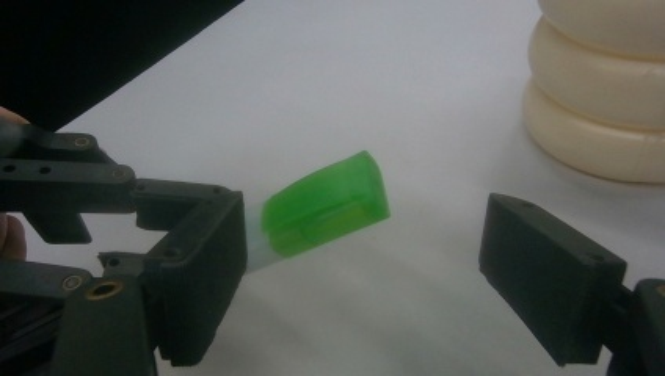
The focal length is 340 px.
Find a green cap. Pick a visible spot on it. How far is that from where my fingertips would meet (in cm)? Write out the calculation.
Where the fingertips would meet: pixel (359, 207), depth ≈ 11.2 cm
Green cap: pixel (333, 202), depth ≈ 10.8 cm
Ahead = object depth - fingertip depth = 10.8 - 11.2 = -0.4 cm
Right of the fingertips ≈ -0.8 cm
Down from the fingertips ≈ -0.2 cm
Total distance = sqrt(ahead^2 + right^2 + down^2) = sqrt((-0.4)^2 + (-0.8)^2 + (-0.2)^2) = 0.9 cm
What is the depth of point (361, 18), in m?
0.38
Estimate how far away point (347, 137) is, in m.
0.25
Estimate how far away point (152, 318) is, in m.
0.06
